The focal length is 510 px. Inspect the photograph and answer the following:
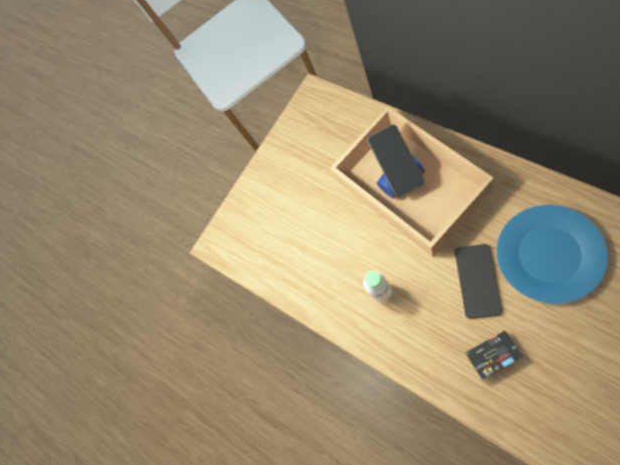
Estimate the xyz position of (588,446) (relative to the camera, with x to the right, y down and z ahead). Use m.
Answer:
(0.514, 0.395, 0.916)

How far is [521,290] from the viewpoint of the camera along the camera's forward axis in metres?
1.02

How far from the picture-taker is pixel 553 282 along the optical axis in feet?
3.34

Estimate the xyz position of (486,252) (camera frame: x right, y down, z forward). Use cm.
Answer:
(37.9, 4.4, 107.2)

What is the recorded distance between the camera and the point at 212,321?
7.197 feet

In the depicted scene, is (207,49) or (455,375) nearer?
(455,375)

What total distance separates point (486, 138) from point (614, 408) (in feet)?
3.02

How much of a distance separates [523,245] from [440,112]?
69.4cm

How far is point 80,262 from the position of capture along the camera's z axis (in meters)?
2.49

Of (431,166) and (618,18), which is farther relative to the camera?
(431,166)

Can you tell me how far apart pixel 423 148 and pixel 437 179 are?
87 millimetres

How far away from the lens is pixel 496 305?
103.2cm

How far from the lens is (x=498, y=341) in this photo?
3.267ft

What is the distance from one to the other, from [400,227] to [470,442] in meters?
1.07

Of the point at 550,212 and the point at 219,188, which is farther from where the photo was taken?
the point at 219,188

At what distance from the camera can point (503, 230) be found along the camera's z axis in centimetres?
107.1

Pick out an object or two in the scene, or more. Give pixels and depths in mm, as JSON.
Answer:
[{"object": "bottle", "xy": [377, 286], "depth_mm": 1014}, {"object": "box", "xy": [493, 354], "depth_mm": 991}, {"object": "plate", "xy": [551, 253], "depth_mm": 1038}, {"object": "phone", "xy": [395, 161], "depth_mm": 1110}]

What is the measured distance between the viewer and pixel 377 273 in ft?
3.29
